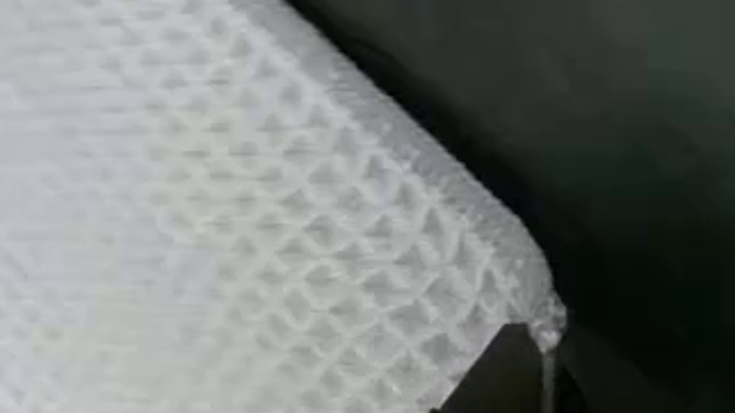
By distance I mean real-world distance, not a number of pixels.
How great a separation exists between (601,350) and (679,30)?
7.6cm

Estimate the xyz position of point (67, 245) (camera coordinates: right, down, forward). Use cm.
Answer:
(-6.2, 0.8, 16.5)

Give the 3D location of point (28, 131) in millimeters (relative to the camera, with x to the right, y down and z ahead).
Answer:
(-71, -16, 168)

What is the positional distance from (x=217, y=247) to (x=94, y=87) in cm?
4.3

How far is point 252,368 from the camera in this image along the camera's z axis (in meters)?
0.149

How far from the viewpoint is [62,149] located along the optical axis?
0.541ft

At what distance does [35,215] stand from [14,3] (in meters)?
0.045

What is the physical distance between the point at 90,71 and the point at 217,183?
0.122ft

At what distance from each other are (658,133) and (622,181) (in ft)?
0.038

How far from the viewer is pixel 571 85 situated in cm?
14.6

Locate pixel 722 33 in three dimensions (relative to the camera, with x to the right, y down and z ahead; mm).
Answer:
(68, -33, 134)

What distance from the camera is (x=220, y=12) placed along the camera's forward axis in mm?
151

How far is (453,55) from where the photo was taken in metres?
0.156

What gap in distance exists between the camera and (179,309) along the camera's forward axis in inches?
6.12

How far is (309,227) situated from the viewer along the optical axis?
0.144 meters

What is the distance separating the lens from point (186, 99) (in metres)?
0.153

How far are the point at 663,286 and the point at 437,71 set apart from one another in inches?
2.53

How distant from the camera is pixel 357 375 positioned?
14.0 centimetres
